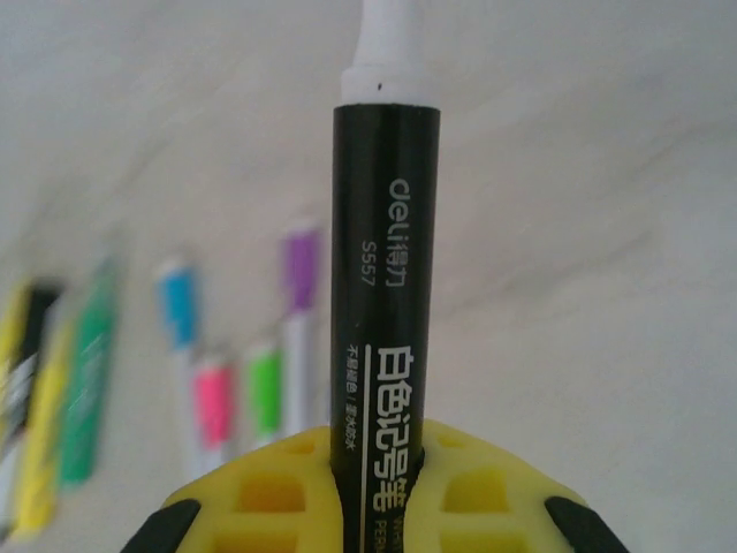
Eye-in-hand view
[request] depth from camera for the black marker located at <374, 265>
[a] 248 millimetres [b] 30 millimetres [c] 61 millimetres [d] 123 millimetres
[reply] c
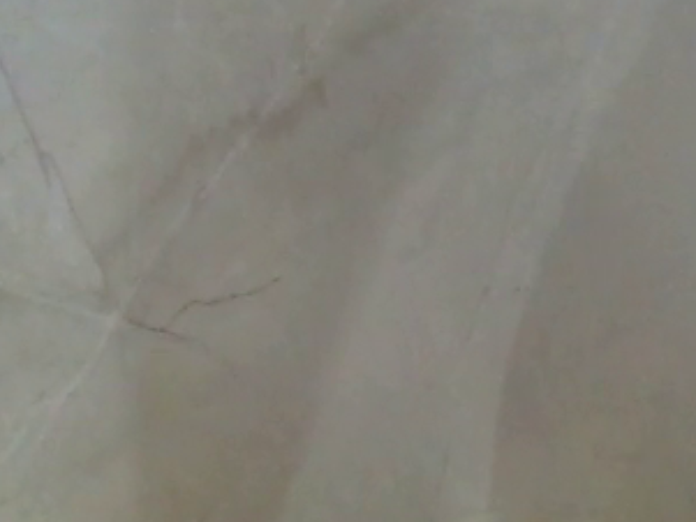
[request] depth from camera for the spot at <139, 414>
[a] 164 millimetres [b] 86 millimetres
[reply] b
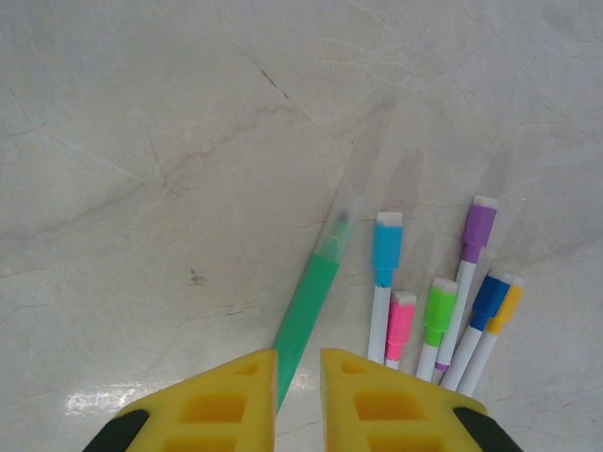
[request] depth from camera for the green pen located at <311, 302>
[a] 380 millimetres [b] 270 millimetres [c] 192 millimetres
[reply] c
